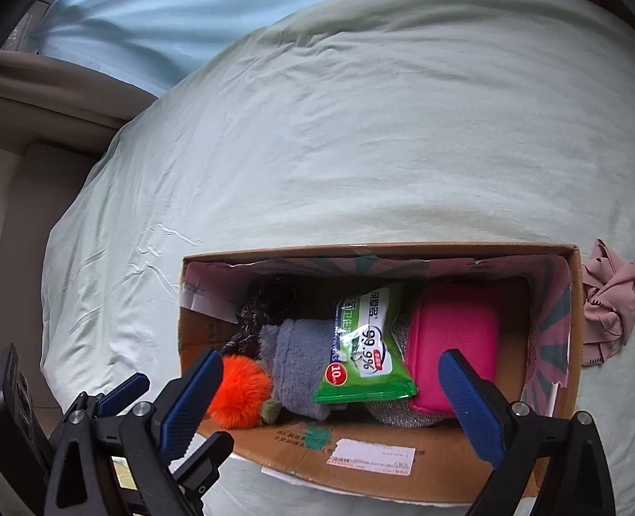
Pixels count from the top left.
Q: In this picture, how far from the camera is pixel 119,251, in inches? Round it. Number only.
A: 20
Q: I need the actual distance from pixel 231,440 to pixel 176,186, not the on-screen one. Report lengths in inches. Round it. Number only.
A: 17
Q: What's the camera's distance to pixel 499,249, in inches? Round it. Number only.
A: 5
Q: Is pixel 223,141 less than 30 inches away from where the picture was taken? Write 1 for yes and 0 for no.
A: 1
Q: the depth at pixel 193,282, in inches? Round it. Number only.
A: 9
